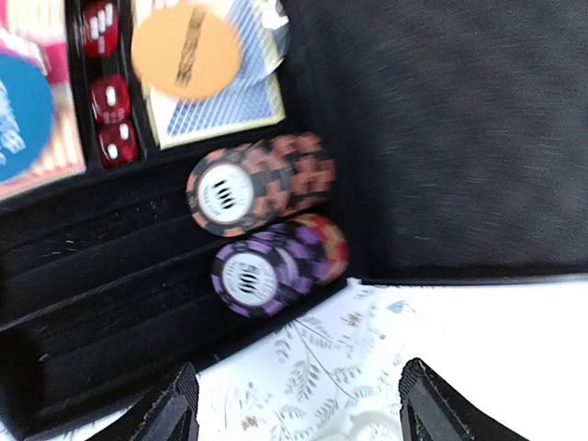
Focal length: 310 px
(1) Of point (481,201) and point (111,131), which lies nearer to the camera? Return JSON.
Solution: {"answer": "point (111,131)"}
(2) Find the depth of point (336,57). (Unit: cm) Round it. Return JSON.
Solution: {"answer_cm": 16}
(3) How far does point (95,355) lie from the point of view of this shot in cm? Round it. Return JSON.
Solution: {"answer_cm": 12}
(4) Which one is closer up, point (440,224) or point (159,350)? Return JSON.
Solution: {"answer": "point (159,350)"}
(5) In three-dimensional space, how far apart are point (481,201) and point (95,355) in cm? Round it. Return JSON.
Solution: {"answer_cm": 21}
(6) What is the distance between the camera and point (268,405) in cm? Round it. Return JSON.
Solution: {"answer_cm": 19}
